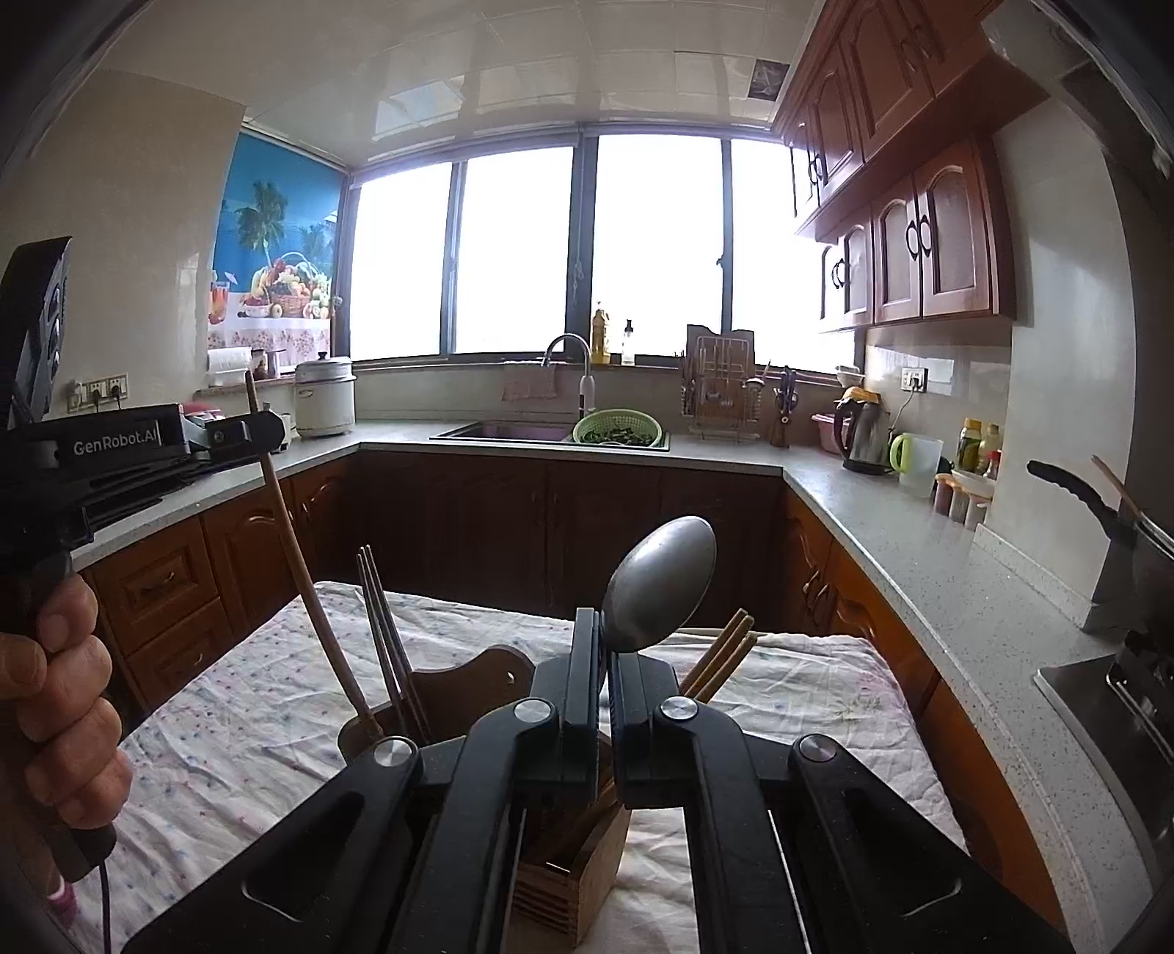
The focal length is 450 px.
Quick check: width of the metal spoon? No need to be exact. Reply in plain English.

The true width of the metal spoon is 21 mm.

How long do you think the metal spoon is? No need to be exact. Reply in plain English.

Lengthwise, the metal spoon comes in at around 38 mm.

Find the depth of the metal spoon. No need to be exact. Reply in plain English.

Along the camera's viewing axis, the metal spoon is 100 mm out.

